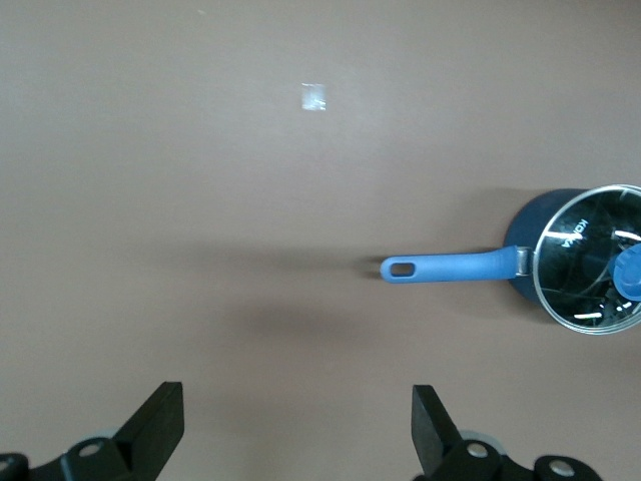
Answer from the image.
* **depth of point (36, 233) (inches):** 18.7
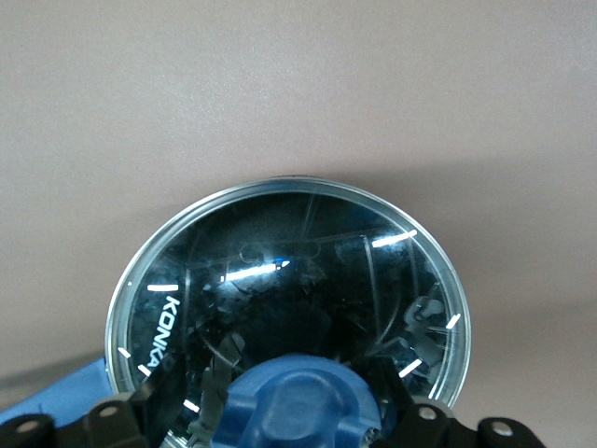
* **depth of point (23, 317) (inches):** 9.8
